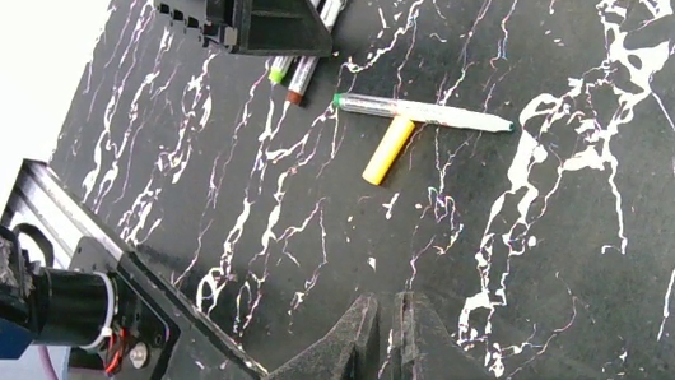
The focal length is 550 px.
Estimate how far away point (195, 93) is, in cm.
46.9
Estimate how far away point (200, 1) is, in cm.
28.5
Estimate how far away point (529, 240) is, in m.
0.264
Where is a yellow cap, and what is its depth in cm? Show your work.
Pixel: (391, 144)
Endpoints: (370, 183), (406, 118)
Apparent span = sqrt((406 - 370)^2 + (183 - 118)^2) = 74 px
Actual span ≈ 4.2 cm
Distance from the camera = focal length * actual span / apparent span = 550 * 4.2 / 74 = 31.2 cm
